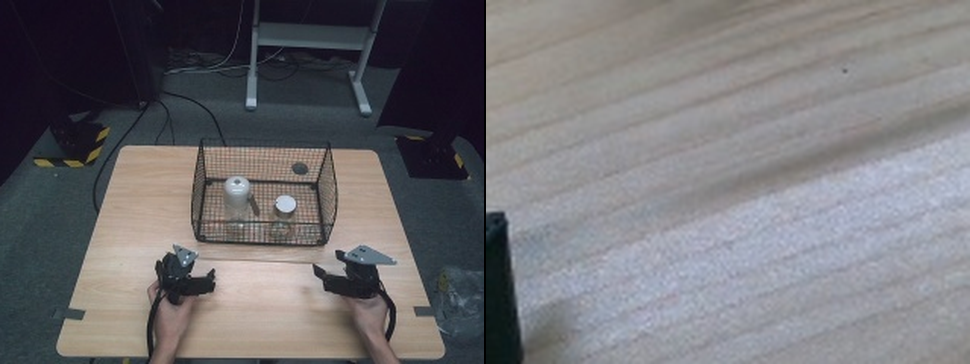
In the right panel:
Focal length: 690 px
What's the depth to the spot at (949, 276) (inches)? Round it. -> roughly 4 inches
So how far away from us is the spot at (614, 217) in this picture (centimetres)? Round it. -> roughly 11 centimetres
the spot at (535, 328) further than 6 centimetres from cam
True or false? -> true
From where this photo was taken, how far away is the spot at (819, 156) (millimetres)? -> roughly 116 millimetres
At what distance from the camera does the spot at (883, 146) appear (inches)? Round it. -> roughly 5 inches
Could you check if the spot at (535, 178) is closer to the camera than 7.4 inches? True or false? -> true
